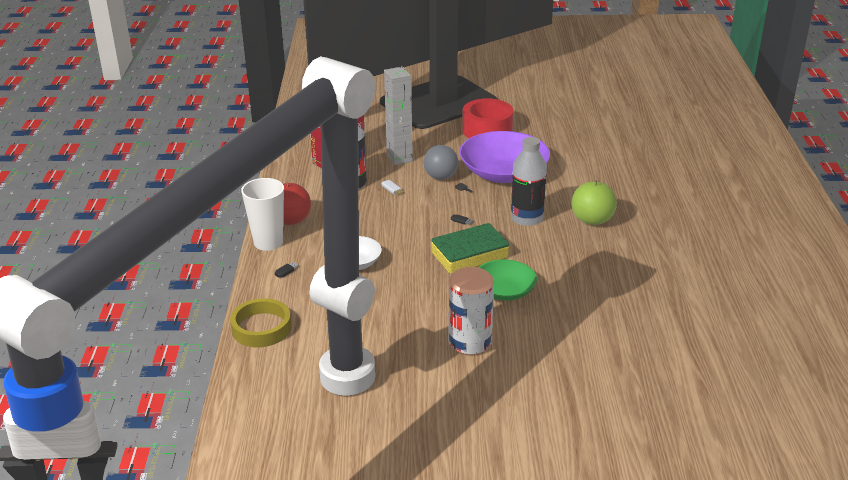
sensor-to-sponge at (470, 247) distance ... 1.77 meters
the bottle at (528, 184) or the can at (470, 310) nearer camera ... The can
camera distance difference the point at (103, 158) vs the point at (523, 191) ... 1.48 meters
the point at (599, 198) farther than the point at (22, 438) by ... 0.76 meters
